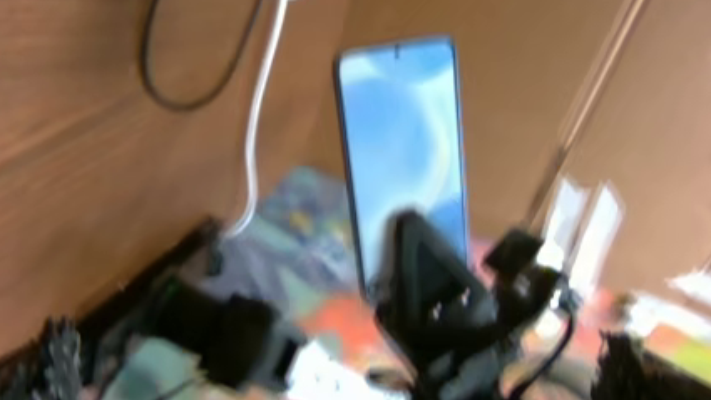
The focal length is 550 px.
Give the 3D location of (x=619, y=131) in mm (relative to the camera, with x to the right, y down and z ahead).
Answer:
(453, -118, 934)

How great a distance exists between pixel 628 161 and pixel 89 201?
869 millimetres

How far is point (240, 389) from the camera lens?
482 millimetres

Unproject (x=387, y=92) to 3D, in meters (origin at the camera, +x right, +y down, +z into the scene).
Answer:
(0.018, -0.061, 0.306)

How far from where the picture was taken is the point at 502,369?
1.109ft

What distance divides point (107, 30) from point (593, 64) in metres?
0.795

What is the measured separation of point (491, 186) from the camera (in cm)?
102.3

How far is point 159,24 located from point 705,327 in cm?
107.9

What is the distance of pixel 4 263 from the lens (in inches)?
13.52

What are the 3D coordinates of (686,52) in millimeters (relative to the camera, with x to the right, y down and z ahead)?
(531, -236, 864)

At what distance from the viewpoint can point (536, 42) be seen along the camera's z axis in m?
0.908

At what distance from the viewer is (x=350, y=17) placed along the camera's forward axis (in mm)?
958

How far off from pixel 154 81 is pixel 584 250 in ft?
2.826

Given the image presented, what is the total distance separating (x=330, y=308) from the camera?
1181 millimetres

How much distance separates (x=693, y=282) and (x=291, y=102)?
0.791 metres

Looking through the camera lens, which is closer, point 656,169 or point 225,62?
point 225,62

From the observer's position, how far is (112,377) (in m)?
0.488

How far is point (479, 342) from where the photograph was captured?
1.125 ft

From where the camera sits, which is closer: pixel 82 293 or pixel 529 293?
pixel 529 293

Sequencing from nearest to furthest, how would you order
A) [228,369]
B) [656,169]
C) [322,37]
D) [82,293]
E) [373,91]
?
[373,91] < [82,293] < [228,369] < [322,37] < [656,169]

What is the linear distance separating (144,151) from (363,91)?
0.790 feet

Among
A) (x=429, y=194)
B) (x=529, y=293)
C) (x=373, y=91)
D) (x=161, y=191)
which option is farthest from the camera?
(x=161, y=191)
